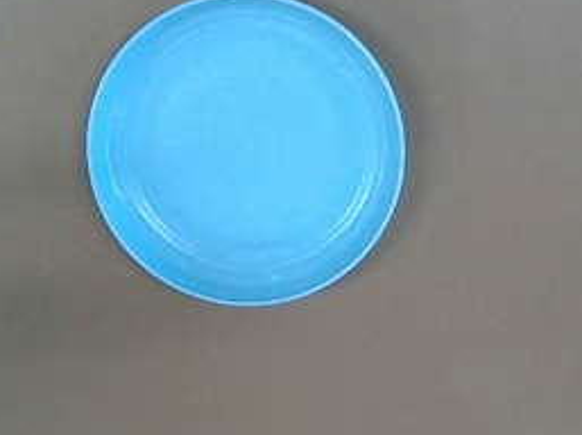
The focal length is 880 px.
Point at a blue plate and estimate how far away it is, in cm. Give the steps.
Location: (243, 150)
Endpoints: (87, 148), (406, 148)
Apparent span = 406 − 87 = 319 px
Actual span ≈ 19.8 cm
Distance from the camera = focal length × actual span ÷ apparent span = 880 × 19.8 ÷ 319 = 54.6 cm
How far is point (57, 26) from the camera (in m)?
0.56
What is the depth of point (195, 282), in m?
0.57
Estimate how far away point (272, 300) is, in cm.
56.0
